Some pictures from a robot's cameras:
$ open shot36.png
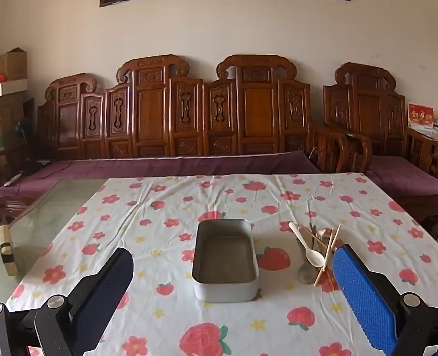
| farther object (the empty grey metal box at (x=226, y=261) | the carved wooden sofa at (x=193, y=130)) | The carved wooden sofa. |
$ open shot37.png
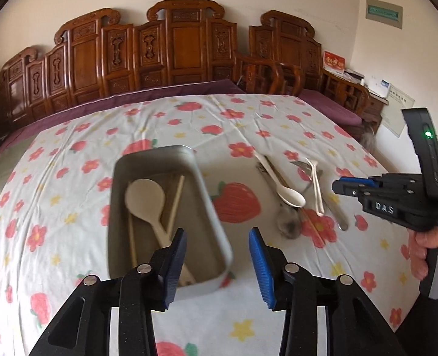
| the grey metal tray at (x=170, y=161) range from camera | 1.0 feet. |
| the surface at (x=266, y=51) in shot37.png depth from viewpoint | 3.8 feet. |
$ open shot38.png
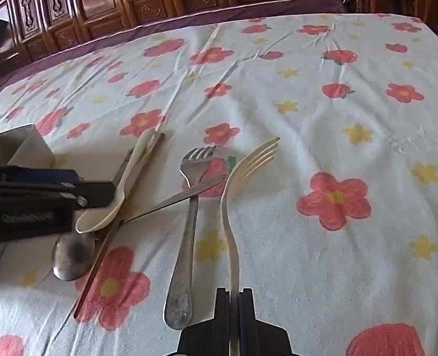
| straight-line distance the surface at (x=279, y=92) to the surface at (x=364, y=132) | 0.4 feet. |
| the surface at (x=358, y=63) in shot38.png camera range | 1.2 feet. |
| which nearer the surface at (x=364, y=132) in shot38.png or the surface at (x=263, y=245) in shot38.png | The surface at (x=263, y=245) in shot38.png. |
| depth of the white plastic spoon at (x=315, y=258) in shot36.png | 1.6 feet. |
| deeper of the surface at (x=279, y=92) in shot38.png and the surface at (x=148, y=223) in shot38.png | The surface at (x=279, y=92) in shot38.png. |
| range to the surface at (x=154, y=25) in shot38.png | 3.8 feet. |
